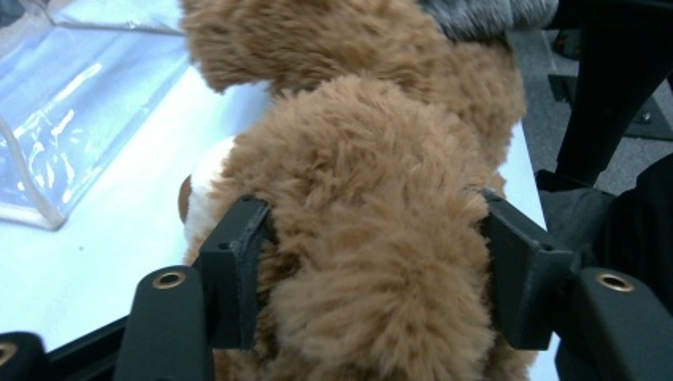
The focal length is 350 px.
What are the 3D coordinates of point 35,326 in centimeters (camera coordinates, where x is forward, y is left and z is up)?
(18.8, 16.5, -7.4)

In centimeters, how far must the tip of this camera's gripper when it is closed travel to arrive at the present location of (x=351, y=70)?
7.4

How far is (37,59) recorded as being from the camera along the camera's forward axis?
34.4 cm

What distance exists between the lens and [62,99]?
1.001ft

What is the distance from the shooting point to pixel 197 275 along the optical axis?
66 millimetres

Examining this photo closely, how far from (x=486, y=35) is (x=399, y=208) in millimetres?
130

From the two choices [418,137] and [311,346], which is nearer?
[311,346]

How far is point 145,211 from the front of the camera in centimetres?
23.1

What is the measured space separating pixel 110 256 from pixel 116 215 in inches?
1.23

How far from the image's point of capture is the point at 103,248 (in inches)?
8.47

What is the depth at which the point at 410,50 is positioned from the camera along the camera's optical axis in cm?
15.4

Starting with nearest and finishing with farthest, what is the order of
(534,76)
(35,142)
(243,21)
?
(243,21) → (35,142) → (534,76)

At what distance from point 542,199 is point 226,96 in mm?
332

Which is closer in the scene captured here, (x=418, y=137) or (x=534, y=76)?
(x=418, y=137)

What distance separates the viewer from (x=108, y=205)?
23.5 centimetres

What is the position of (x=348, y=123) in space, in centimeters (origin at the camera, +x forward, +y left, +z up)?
(9.4, -0.3, 1.8)

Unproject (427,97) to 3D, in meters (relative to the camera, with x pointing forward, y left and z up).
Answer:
(0.148, -0.039, 0.040)

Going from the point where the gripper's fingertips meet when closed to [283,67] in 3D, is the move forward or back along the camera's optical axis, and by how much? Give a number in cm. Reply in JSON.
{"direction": "forward", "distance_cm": 5.0}

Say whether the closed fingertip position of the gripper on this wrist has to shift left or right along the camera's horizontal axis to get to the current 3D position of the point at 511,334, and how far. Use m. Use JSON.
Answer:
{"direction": "right", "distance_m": 0.030}

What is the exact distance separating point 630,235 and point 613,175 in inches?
36.85

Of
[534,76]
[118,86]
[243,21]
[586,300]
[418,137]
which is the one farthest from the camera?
[534,76]

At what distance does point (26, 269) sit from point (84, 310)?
2.13 inches

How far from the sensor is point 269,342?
7.8cm

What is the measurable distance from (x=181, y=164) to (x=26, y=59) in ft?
0.80

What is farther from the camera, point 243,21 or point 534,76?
point 534,76

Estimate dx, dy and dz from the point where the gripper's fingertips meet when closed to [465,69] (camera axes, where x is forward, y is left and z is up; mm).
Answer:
(47, -51, 64)

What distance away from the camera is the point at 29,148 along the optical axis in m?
0.27
